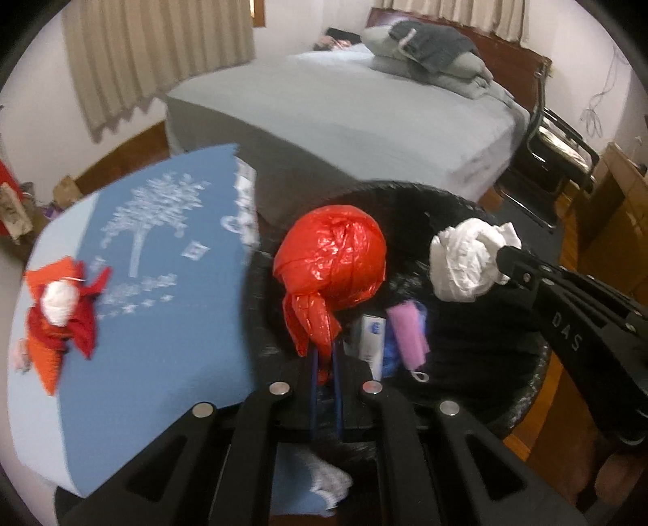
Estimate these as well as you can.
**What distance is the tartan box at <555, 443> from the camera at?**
not in view

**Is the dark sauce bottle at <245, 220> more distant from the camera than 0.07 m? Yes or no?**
no dark sauce bottle in this image

**Give a pixel on a knotted red plastic bag, and its distance along the optical axis in m.**
<330, 259>, 0.112 m

**Nearer to camera: point <128, 274>, or point <270, 125>?**
point <128, 274>

**What's the extra depth of the white box at <371, 336> beyond point <521, 355>?**
0.139 m

**Estimate the real-world distance between the blue patterned cloth at <162, 324> and point <291, 250>.**
0.198 m

**Point to a black bag.**
<523, 389>

